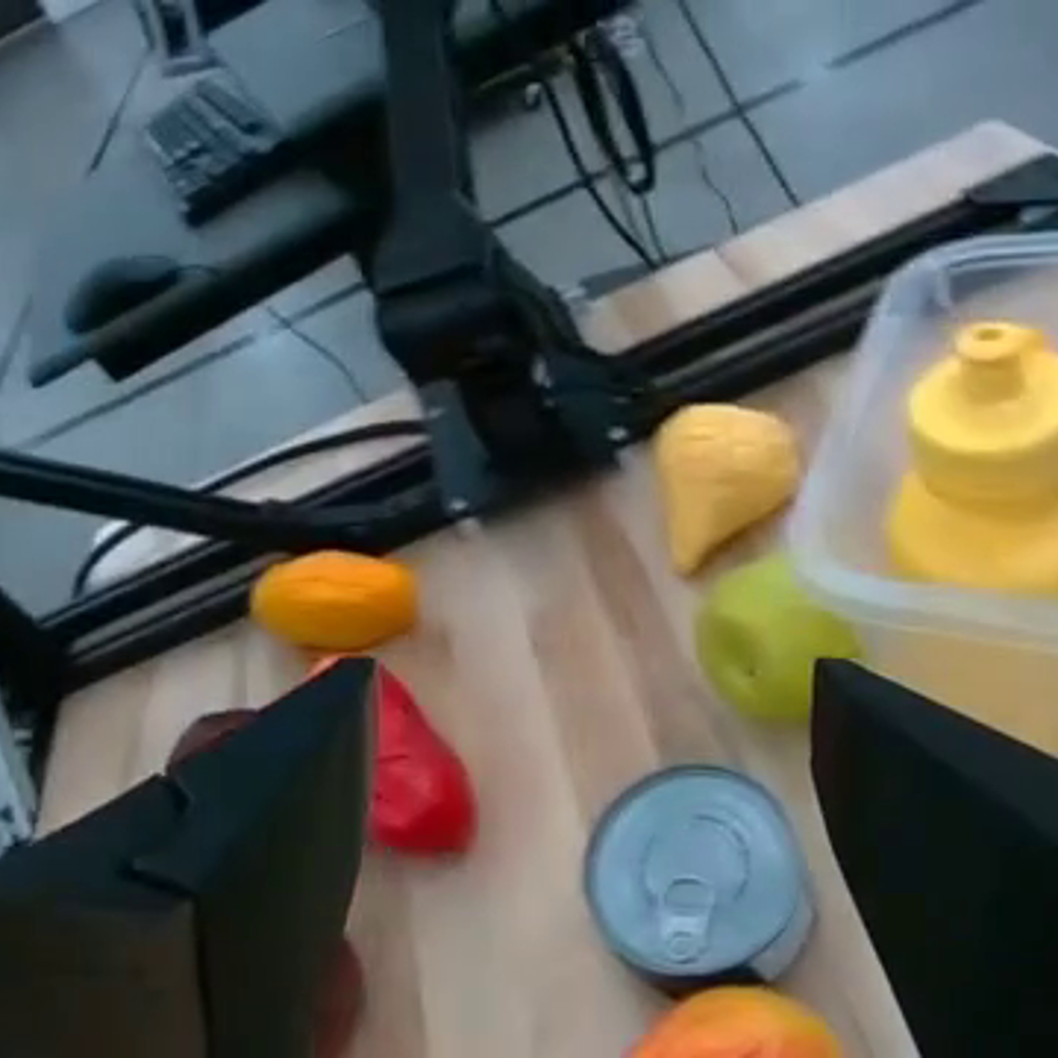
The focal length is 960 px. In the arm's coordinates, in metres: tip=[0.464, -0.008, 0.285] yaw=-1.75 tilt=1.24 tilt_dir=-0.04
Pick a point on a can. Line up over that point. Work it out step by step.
Can: pixel (695, 871)
Going straight down, the gripper lands: below the picture
Offset right in the picture: about -0.036 m
Offset up in the picture: about 0.121 m
Picture right, in the arm's axes = (cos(yaw), sin(yaw)) = (cos(-1.75), sin(-1.75)) = (-0.178, -0.984)
Picture up, in the arm's axes = (-sin(yaw), cos(yaw)) = (0.984, -0.178)
Move = offset right * picture right + offset up * picture up = -0.036 * (-0.178, -0.984) + 0.121 * (0.984, -0.178) = (0.125, 0.014) m
New position = tip + move = (0.464, -0.008) + (0.125, 0.014) = (0.589, 0.006) m
Distance to move = sqrt(0.125^2 + 0.014^2) = 0.126 m
Lined up to begin with (within 0.02 m)? 0.126 >= 0.02, so no
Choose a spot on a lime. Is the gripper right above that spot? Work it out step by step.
Lime: pixel (774, 636)
Going straight down, the gripper lands: below the picture
Offset right in the picture: about 0.017 m
Offset up in the picture: about 0.198 m
Picture right, in the arm's axes = (cos(yaw), sin(yaw)) = (cos(-1.75), sin(-1.75)) = (-0.178, -0.984)
Picture up, in the arm's axes = (-sin(yaw), cos(yaw)) = (0.984, -0.178)
Move = offset right * picture right + offset up * picture up = 0.017 * (-0.178, -0.984) + 0.198 * (0.984, -0.178) = (0.192, -0.052) m
New position = tip + move = (0.464, -0.008) + (0.192, -0.052) = (0.656, -0.060) m
Distance to move = sqrt(0.192^2 + (-0.052)^2) = 0.199 m
Lined up (within 0.02 m)? 0.199 >= 0.02, so no
